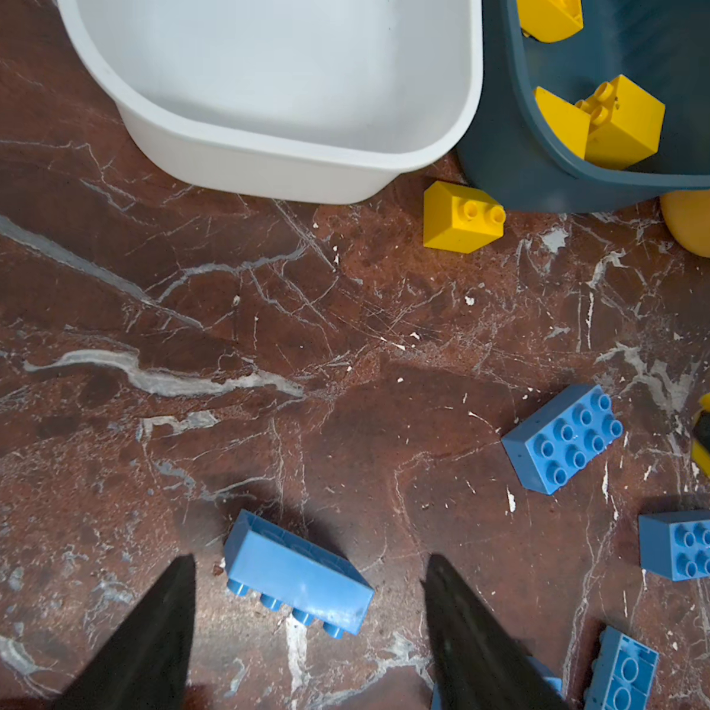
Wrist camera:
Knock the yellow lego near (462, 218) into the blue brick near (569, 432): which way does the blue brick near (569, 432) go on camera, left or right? right
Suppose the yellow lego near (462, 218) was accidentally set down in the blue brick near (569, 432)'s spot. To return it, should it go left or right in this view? left
